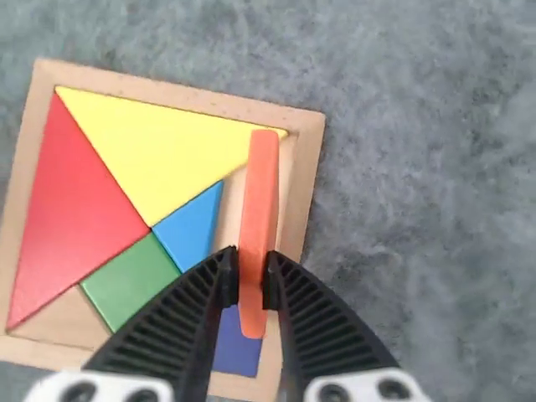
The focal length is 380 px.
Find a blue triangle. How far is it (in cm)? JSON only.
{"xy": [194, 226], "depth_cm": 15.4}
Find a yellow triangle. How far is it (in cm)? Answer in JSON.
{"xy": [167, 146], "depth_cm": 15.4}
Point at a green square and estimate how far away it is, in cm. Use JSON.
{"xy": [130, 280], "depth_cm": 15.0}
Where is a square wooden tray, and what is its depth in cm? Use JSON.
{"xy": [310, 167], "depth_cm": 15.7}
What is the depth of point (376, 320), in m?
0.164
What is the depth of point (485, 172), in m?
0.168
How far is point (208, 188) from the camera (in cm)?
15.5
